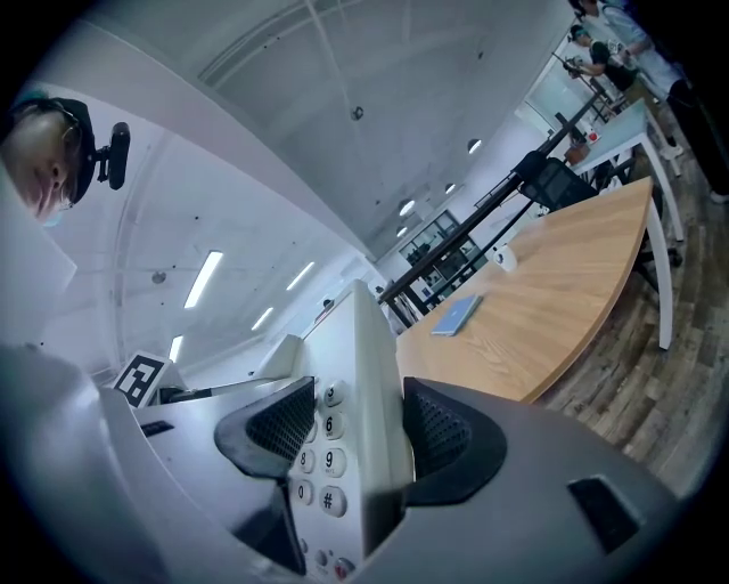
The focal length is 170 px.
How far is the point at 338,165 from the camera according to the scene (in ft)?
9.329

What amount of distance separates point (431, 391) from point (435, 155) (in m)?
5.928

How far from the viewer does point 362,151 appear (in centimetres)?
284.3

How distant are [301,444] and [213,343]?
252.78 inches

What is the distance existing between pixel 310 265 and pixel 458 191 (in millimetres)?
6216

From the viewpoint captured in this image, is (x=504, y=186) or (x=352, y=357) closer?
(x=352, y=357)

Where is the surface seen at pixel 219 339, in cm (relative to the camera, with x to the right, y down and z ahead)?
(-455.8, 148.8, 446.1)

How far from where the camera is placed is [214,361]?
13.503 feet

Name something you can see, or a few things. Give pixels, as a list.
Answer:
- keypad [309, 457]

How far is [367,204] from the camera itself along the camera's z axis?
438.0 cm

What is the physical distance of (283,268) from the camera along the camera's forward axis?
469.0 cm

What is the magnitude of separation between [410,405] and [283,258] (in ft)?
16.027

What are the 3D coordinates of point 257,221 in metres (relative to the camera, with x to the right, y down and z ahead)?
(-2.026, -1.371, 2.909)

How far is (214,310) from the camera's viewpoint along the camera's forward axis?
11.889 ft

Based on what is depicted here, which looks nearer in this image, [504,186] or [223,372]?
[504,186]

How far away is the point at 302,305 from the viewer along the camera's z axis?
5.792 meters

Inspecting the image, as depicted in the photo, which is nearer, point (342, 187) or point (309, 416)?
point (309, 416)

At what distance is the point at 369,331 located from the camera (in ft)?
0.385
